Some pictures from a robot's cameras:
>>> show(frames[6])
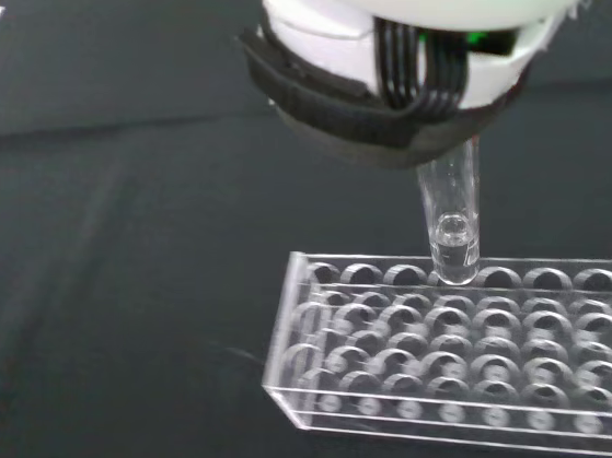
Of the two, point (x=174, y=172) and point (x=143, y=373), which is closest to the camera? Point (x=143, y=373).
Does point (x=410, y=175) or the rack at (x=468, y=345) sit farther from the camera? Point (x=410, y=175).
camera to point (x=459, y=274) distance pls 410 mm.
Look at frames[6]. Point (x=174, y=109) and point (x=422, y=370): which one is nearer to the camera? Point (x=422, y=370).
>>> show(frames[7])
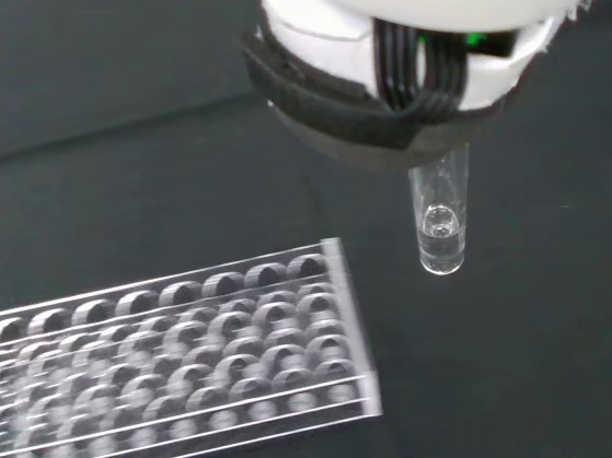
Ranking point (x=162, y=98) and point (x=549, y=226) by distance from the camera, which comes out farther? Point (x=162, y=98).
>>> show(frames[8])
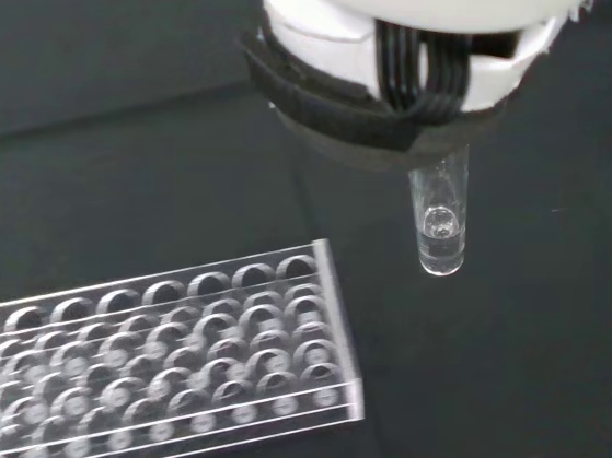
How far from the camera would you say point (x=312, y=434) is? 384 mm.
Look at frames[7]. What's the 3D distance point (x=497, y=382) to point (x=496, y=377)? 3 mm.
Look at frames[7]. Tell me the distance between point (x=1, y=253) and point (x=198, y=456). 215 mm.
